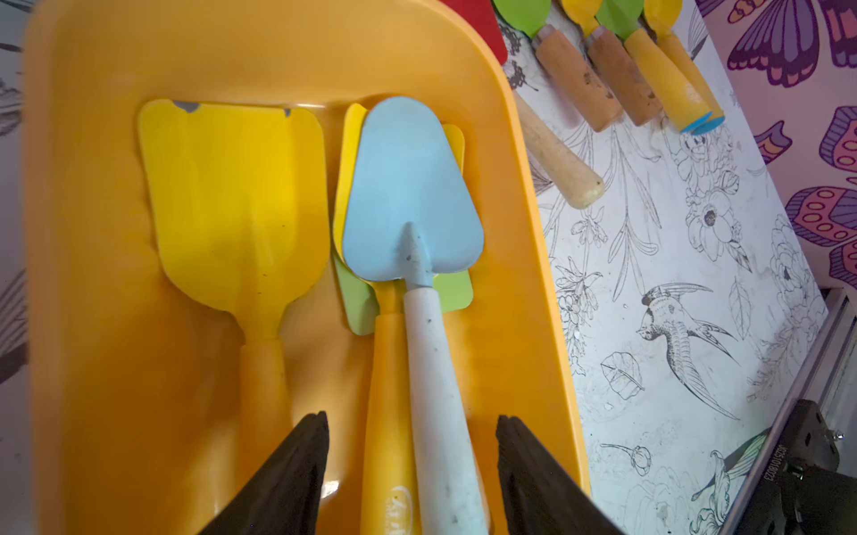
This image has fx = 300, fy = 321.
(1) Which is at less depth: the wooden handle near column 576, row 79 or the yellow shovel near column 233, row 160? Reply in plain English.
Solution: For the wooden handle near column 576, row 79 versus the yellow shovel near column 233, row 160, closer to the camera is the yellow shovel.
(2) What is the maximum extent of the wooden handle near column 576, row 79, in inches? Reply in plain English.
Solution: Lengthwise, the wooden handle near column 576, row 79 comes in at around 3.5 inches.
